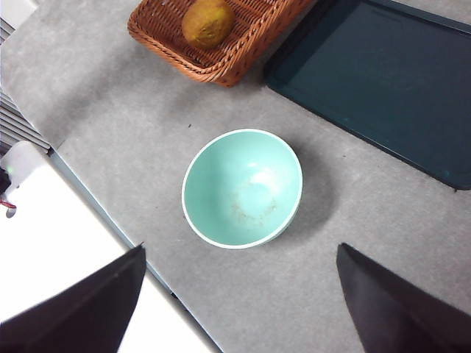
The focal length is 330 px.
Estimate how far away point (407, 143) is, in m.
0.325
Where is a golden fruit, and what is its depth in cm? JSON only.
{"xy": [208, 22], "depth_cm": 39.9}
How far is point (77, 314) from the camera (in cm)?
8.0
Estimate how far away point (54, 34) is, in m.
0.602
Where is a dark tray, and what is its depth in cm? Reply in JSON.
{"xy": [383, 87], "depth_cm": 35.5}
